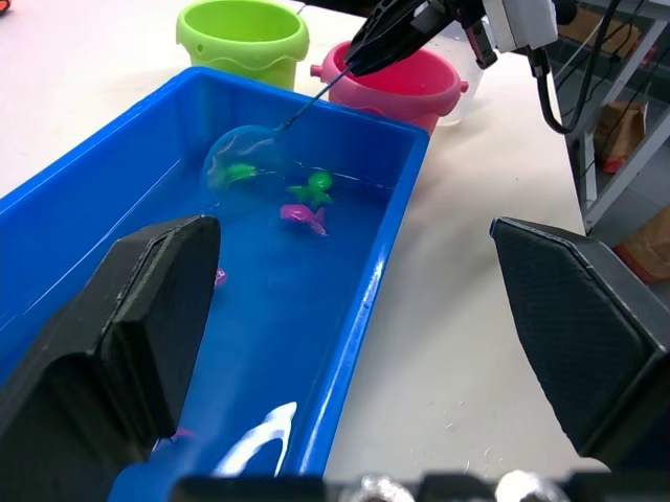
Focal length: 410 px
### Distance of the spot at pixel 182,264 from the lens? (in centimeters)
7.1

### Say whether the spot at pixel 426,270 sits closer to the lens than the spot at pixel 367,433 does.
no

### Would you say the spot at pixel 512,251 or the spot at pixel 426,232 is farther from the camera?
spot at pixel 426,232

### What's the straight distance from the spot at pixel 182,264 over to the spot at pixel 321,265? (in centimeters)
20.3

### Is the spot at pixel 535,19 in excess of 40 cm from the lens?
no

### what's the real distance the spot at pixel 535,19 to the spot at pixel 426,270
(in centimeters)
16.5

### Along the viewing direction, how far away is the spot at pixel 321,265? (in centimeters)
27.4

